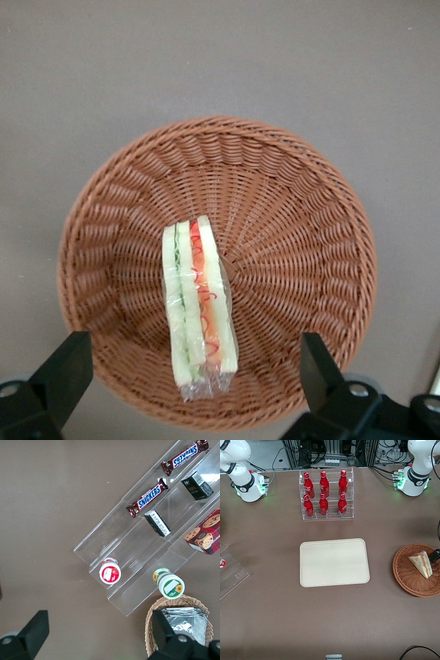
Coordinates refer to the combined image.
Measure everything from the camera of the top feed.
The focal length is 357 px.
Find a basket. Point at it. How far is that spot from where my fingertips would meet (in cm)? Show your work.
Where the fingertips would meet: pixel (198, 339), depth ≈ 16.3 cm
Basket: pixel (297, 192), depth ≈ 36.3 cm
Forward = object depth - fingertip depth = 36.3 - 16.3 = 20.0 cm
Right of the fingertips ≈ 8.6 cm
Down from the fingertips ≈ -8.6 cm
Total distance = √(forward² + right² + down²) = √(20.0² + 8.6² + (-8.6)²) = 23.4 cm
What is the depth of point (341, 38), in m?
0.368
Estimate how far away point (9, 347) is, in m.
0.381
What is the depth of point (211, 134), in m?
0.320
